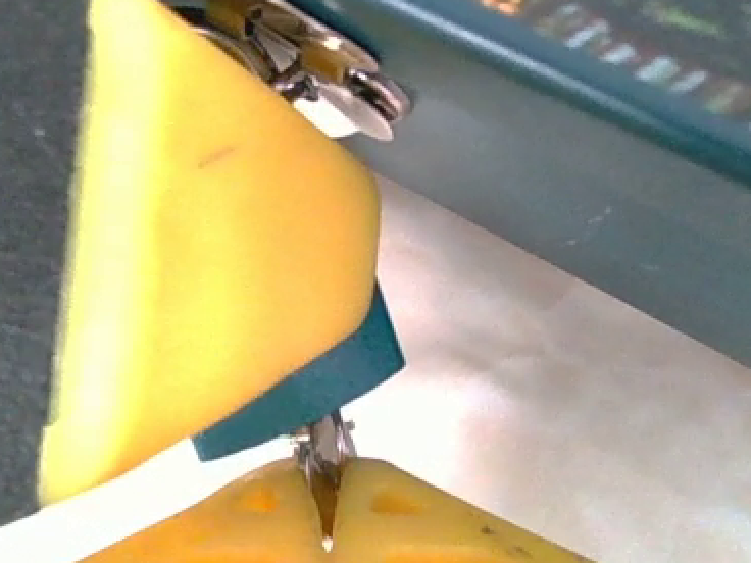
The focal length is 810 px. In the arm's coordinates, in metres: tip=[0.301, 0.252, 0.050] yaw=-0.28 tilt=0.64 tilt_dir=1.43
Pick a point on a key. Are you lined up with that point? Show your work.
Key: at (325, 459)
Spot straight below the gripper: (358, 458)
Offset right in the image ≈ -0.001 m
Offset up in the image ≈ 0.006 m
Image right, in the arm's axes = (cos(yaw), sin(yaw)) = (cos(-0.28), sin(-0.28)) = (0.961, -0.276)
Image up, in the arm's axes = (-sin(yaw), cos(yaw)) = (0.276, 0.961)
Move = offset right · image right + offset up · image up = -0.001 · (0.961, -0.276) + 0.006 · (0.276, 0.961) = (0.001, 0.006) m
Goal = tip + move = (0.301, 0.252) + (0.001, 0.006) = (0.302, 0.258) m
Distance to move = √(0.001² + 0.006²) = 0.006 m
Lined up (within 0.02 m)? 0.006 < 0.02, so yes
